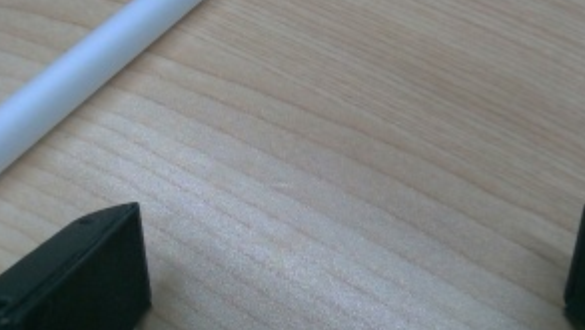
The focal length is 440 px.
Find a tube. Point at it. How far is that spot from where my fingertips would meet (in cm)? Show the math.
Where the fingertips would meet: pixel (351, 215), depth: about 11.2 cm
Tube: pixel (54, 87), depth: about 11.3 cm
Forward = object depth - fingertip depth = 11.3 - 11.2 = 0.1 cm
Right of the fingertips: about -7.8 cm
Down from the fingertips: about -3.3 cm
Distance = sqrt(forward^2 + right^2 + down^2) = sqrt(0.1^2 + (-7.8)^2 + (-3.3)^2) = 8.5 cm
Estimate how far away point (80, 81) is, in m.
0.117
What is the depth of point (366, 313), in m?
0.096
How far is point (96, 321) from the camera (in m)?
0.067
